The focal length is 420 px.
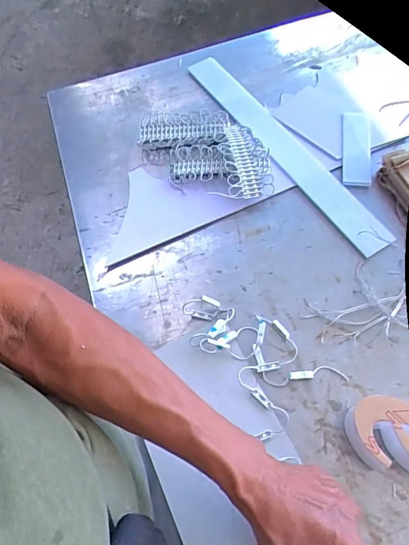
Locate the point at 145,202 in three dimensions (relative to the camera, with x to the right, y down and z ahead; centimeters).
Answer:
(-8.5, -10.1, 59.7)

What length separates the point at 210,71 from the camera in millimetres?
701

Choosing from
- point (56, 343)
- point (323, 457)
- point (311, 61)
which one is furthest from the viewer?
point (311, 61)

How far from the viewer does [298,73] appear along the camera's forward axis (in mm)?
724

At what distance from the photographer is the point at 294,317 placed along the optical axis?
1.641 ft

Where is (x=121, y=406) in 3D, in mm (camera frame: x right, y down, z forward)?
(-63, 101, 315)

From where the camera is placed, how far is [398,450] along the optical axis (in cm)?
42.4

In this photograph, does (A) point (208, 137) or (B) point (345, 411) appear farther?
(A) point (208, 137)

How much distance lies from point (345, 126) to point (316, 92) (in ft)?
0.284

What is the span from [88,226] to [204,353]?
0.252 meters

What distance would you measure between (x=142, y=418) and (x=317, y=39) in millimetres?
721

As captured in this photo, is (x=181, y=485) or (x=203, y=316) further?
(x=203, y=316)

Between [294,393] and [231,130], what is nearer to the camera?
[294,393]

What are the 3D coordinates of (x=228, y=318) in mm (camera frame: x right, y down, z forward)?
(29, 56, 499)

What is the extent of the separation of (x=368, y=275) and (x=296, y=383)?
166 mm

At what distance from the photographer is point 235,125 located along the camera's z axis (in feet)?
2.123

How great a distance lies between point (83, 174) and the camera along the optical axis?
64.2 cm

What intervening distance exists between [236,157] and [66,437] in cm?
43.5

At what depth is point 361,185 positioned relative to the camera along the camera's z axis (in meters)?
0.589

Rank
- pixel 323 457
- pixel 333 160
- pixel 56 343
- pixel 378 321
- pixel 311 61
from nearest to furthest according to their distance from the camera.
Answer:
pixel 56 343, pixel 323 457, pixel 378 321, pixel 333 160, pixel 311 61

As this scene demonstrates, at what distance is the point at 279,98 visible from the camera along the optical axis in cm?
69.0

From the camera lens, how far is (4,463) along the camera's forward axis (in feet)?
0.759

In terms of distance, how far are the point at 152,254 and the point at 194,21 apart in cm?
216.6
